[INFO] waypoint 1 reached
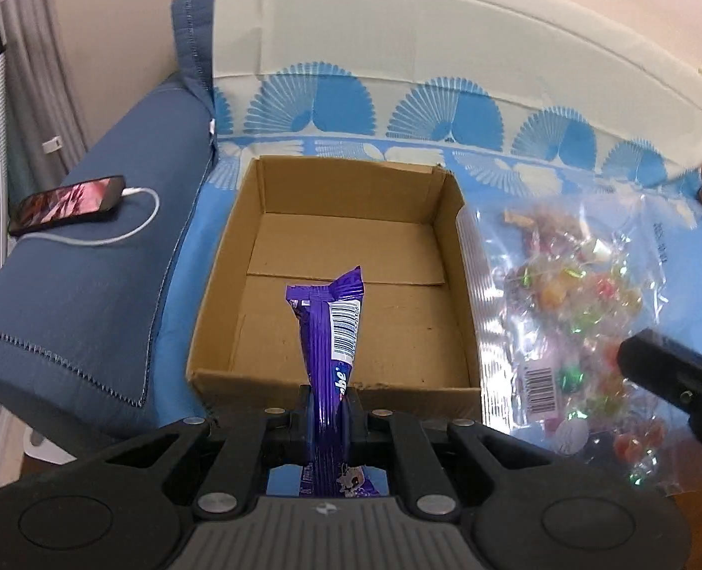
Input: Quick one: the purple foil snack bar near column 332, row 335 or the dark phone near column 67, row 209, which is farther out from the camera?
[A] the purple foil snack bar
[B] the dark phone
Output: B
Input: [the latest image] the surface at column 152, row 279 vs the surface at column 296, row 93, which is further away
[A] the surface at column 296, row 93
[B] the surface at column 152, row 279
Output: A
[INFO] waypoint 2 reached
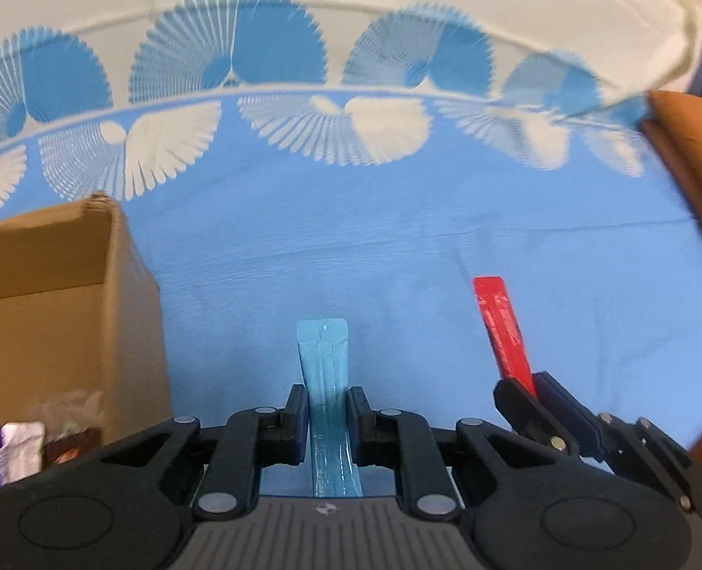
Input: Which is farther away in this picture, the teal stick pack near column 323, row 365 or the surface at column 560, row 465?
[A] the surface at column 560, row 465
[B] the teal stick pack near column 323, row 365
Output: B
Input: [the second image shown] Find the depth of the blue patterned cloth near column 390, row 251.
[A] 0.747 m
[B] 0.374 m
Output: B
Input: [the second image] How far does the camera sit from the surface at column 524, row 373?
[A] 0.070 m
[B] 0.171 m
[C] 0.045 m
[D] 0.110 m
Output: B
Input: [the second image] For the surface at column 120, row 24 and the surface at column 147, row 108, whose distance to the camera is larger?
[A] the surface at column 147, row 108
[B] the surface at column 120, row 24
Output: A
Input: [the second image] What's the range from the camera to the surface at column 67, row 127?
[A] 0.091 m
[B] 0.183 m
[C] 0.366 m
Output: C
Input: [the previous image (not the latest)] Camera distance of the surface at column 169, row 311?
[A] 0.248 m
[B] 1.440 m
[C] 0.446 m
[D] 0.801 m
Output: C
